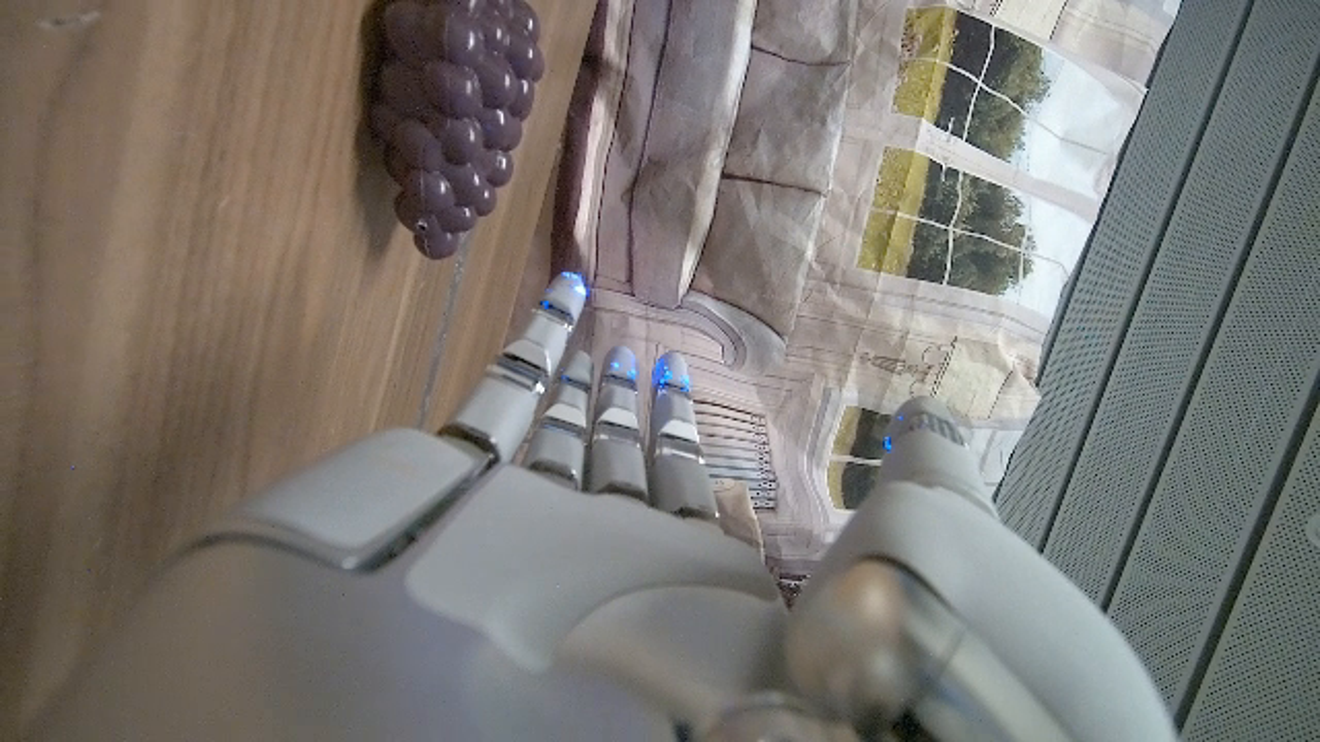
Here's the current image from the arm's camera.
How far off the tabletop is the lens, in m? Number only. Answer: 0.123
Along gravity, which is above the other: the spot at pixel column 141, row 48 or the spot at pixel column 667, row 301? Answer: spot at pixel column 667, row 301
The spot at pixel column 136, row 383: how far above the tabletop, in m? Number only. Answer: 0.000
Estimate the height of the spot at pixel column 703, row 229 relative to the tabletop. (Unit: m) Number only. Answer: 0.215
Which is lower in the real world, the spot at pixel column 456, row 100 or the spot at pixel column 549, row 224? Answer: spot at pixel column 549, row 224
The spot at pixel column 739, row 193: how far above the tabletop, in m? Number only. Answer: 0.245
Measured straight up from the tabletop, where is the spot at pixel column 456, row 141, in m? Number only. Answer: 0.038
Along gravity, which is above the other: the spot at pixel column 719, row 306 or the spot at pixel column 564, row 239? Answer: spot at pixel column 719, row 306
